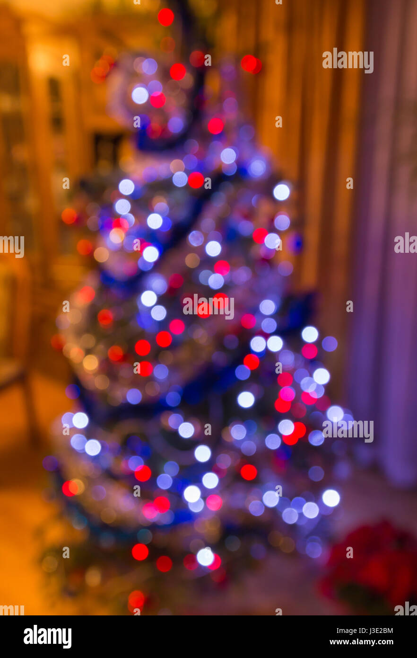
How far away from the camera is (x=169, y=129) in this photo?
1.55 meters

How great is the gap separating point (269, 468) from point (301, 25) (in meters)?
1.79

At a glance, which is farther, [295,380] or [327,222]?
[327,222]

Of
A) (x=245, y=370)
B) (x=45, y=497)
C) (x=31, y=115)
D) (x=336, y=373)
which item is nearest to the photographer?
(x=245, y=370)

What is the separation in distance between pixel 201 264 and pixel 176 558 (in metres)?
1.09

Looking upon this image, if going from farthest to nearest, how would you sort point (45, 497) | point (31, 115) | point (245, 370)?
point (31, 115), point (45, 497), point (245, 370)

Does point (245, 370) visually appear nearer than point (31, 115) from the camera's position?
Yes

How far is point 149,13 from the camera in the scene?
2.37m

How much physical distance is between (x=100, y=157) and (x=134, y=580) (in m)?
2.16

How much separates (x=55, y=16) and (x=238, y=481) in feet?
8.41

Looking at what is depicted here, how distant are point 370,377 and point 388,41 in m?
1.41

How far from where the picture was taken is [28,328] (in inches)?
95.1

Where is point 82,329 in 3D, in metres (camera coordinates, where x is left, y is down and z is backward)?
(0.44, 0.00, -1.68)

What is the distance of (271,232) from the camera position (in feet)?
5.28

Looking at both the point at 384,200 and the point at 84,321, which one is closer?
the point at 84,321

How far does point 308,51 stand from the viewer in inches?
79.4

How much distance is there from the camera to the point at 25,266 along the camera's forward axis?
2.37 metres

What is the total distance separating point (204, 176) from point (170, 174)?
119mm

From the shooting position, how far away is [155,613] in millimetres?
1608

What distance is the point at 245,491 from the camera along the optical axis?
1.78 meters

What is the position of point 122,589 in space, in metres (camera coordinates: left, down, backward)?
(0.30, 0.90, -1.68)

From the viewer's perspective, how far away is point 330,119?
80.7 inches

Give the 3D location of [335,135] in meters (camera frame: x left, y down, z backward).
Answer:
(-0.55, -0.83, -2.08)
